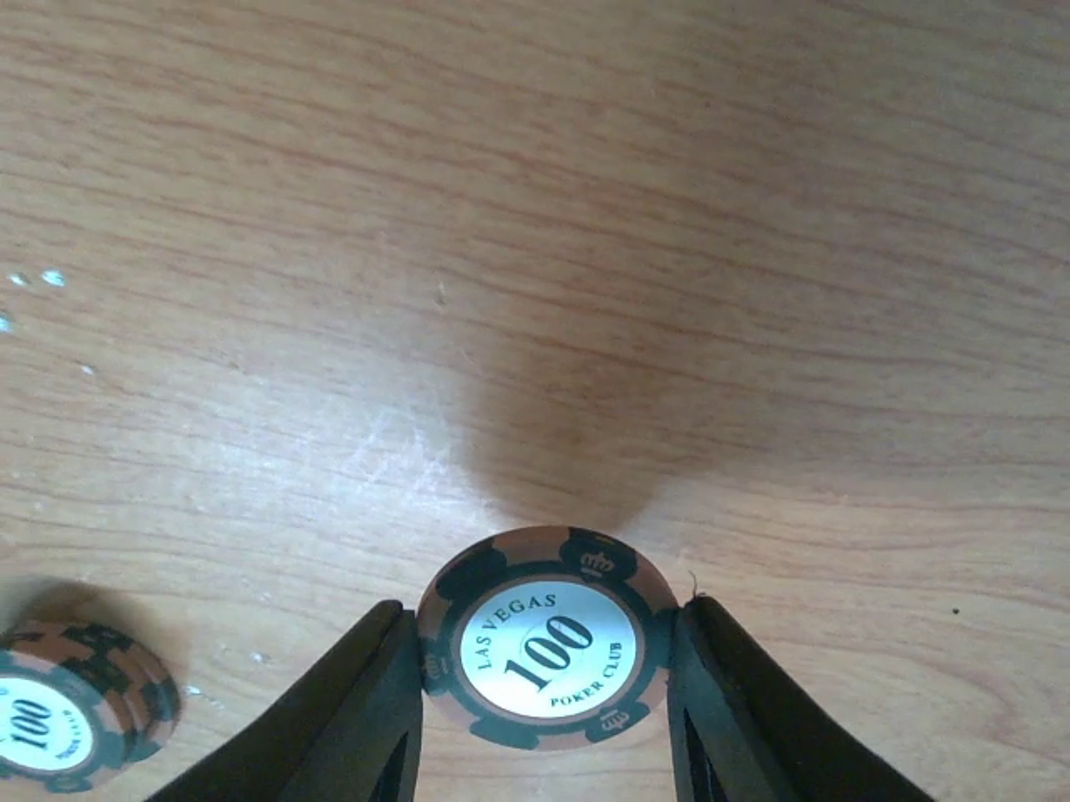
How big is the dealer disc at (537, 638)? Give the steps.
True size ≈ 2.9 cm
Endpoints: (420, 638), (669, 638)
Size in pixels = 669 - 420 = 249 px
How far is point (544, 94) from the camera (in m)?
0.097
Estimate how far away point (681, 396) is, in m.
0.113
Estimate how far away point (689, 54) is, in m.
0.094
